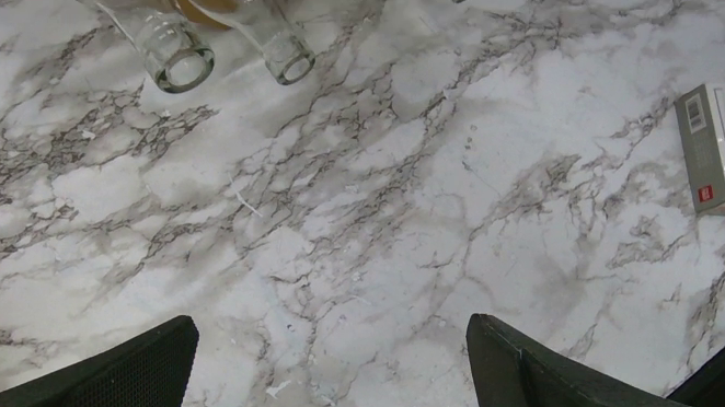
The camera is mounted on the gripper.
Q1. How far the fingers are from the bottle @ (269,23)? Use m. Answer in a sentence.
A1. The gap from the gripper tips to the bottle @ (269,23) is around 0.231 metres.

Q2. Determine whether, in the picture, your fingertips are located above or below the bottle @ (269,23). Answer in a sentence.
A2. In the picture, the fingertips are below the bottle @ (269,23).

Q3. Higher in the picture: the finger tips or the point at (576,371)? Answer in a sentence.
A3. The finger tips are higher in the picture.

